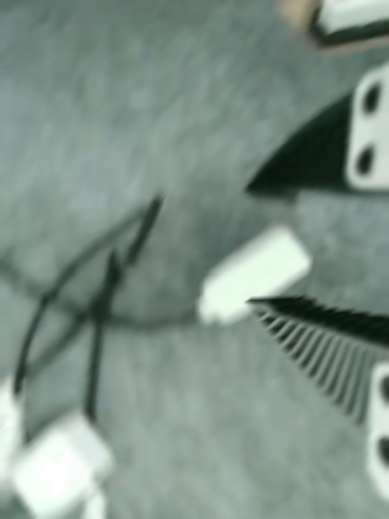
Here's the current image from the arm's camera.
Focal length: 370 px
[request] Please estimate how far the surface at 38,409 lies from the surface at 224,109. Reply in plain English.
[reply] Best guess: 15.4 centimetres.
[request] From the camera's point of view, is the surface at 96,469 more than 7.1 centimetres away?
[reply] Yes.
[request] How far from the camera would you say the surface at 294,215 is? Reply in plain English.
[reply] Close to 16.7 centimetres.
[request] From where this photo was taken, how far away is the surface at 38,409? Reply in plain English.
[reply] It's about 15.5 centimetres away.
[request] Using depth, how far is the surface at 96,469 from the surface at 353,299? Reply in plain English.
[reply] They're about 13.6 centimetres apart.
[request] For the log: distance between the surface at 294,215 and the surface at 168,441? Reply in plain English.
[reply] ~11.3 centimetres
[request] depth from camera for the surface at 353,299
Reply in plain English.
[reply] It's about 16.6 centimetres away.
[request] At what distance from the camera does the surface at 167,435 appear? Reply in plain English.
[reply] Somewhere near 15.9 centimetres.
